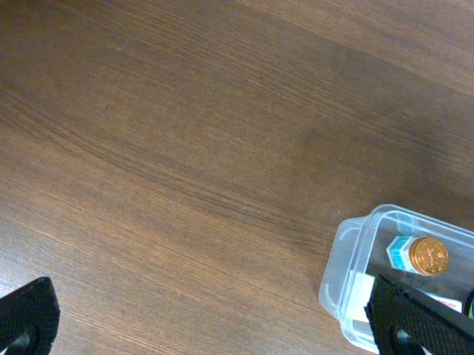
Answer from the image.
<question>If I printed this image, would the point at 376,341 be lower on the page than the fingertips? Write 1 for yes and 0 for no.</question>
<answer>1</answer>
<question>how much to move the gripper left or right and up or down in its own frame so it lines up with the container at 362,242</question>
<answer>right 13.6 centimeters, down 11.4 centimeters</answer>
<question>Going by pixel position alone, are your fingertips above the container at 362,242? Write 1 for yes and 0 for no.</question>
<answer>0</answer>
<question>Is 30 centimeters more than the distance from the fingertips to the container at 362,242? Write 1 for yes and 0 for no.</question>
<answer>1</answer>
